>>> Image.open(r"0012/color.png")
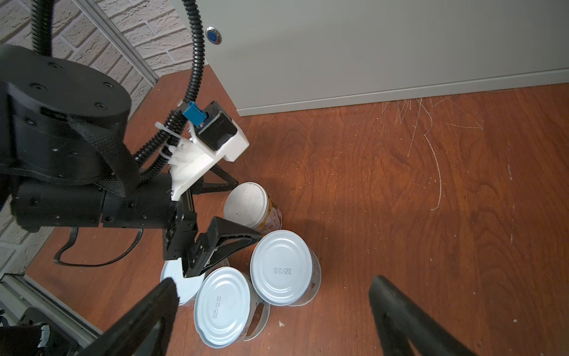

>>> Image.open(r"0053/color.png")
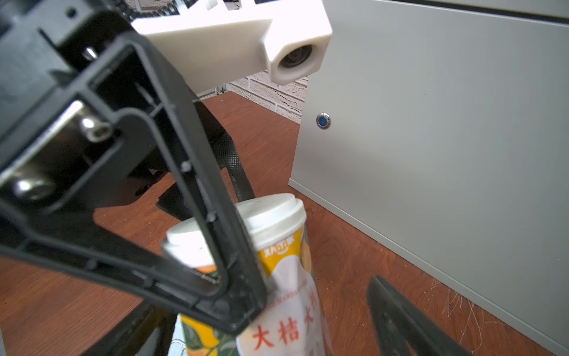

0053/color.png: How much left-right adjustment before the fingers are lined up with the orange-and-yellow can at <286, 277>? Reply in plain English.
Approximately 0.6 cm to the right.
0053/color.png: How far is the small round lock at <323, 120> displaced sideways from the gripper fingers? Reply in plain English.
8.9 cm to the right, approximately.
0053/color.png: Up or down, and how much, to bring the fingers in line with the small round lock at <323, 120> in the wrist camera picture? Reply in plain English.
Shift 1.2 cm up to line up.
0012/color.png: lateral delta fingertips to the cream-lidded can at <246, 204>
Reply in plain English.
Estimate: 3.3 cm to the left.
